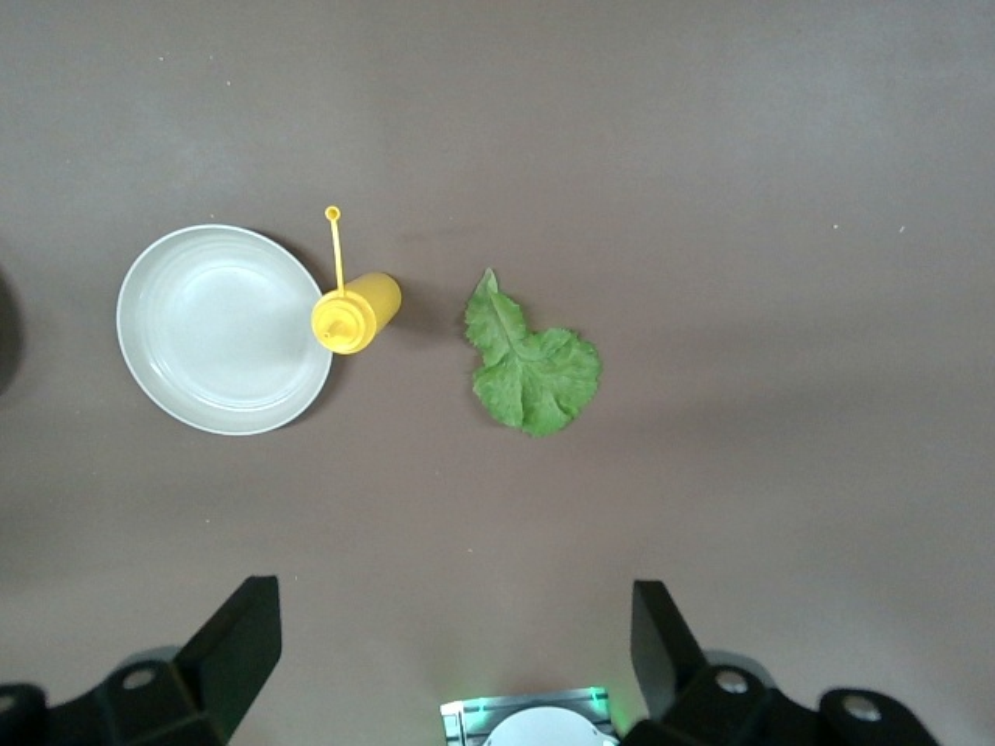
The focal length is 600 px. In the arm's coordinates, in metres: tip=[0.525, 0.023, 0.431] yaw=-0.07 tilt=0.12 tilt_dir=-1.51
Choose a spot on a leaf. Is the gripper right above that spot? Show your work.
Leaf: pixel (537, 379)
Where the gripper would land: (478, 336)
Offset right in the picture ≈ 0.057 m
Offset up in the picture ≈ -0.043 m
Picture right, in the arm's axes = (cos(yaw), sin(yaw)) = (cos(-0.07), sin(-0.07)) = (0.998, -0.070)
Picture up, in the arm's axes = (-sin(yaw), cos(yaw)) = (0.070, 0.998)
Move = offset right * picture right + offset up * picture up = 0.057 * (0.998, -0.070) + (-0.043) * (0.070, 0.998) = (0.054, -0.047) m
New position = tip + move = (0.525, 0.023) + (0.054, -0.047) = (0.579, -0.024) m
Distance to move = sqrt(0.054^2 + (-0.047)^2) = 0.072 m
Lined up (within 0.02 m)? 0.072 >= 0.02, so no
